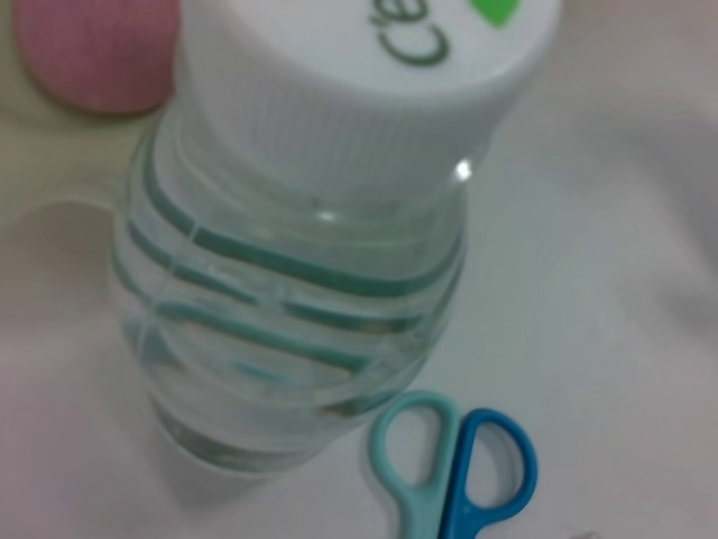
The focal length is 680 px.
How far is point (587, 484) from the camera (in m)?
0.232
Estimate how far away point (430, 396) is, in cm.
22.8
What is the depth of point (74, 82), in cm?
22.8
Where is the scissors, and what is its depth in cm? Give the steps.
Position in the image: (438, 508)
Endpoints: (373, 464), (536, 464)
Apparent span = 536 - 373 = 163 px
Real span: about 5.5 cm
Distance from the camera = focal length * real span / apparent span = 680 * 5.5 / 163 = 22.9 cm
